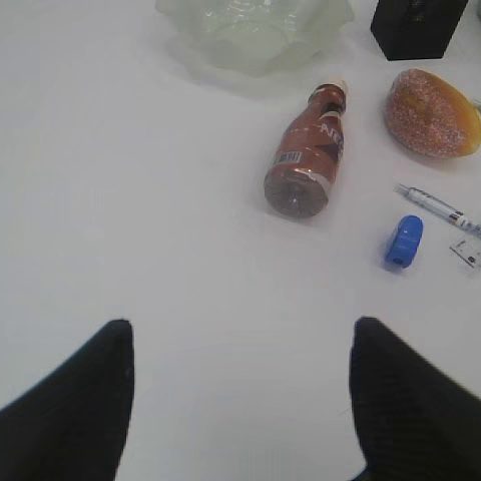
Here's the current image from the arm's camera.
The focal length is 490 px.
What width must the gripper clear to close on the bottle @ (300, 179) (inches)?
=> about 2.1 in
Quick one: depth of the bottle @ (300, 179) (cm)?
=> about 39.9 cm
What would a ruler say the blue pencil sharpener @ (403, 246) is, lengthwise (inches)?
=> about 1.7 in
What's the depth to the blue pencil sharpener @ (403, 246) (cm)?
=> about 39.1 cm
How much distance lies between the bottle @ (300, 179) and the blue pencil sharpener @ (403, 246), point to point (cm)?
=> about 9.6 cm
